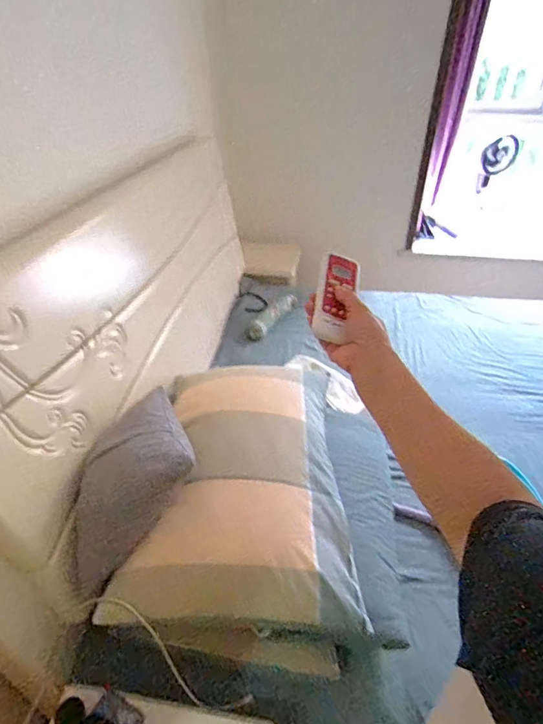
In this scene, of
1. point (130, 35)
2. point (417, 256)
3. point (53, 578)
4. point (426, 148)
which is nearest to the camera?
point (53, 578)

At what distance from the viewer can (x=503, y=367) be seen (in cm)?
161.9

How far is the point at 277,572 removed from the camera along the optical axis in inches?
27.29

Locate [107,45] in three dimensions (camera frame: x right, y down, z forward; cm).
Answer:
(-64.9, -125.2, 165.7)

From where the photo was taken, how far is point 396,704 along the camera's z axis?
775mm

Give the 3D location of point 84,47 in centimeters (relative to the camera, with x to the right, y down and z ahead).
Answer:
(-74.1, -124.5, 165.7)

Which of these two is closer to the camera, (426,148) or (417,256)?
(426,148)

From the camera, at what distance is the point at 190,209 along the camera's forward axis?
1836 millimetres

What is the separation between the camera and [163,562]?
2.441 ft

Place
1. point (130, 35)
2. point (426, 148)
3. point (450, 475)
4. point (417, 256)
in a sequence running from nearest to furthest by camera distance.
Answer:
point (450, 475)
point (130, 35)
point (426, 148)
point (417, 256)

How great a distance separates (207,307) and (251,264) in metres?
0.742

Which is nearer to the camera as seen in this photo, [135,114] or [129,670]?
[129,670]

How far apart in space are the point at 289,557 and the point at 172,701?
0.310m

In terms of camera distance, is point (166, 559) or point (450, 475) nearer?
point (450, 475)

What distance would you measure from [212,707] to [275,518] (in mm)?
327

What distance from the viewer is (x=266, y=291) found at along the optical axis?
1975mm

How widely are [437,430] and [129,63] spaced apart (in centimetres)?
192.0

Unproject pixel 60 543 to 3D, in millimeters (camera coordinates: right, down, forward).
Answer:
(-359, 310, 713)

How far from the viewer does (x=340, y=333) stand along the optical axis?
0.507 meters

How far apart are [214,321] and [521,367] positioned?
1.227 meters

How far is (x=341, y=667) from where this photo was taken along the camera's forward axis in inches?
31.11

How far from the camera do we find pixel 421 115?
198.3 centimetres

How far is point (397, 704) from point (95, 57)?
2.273 m
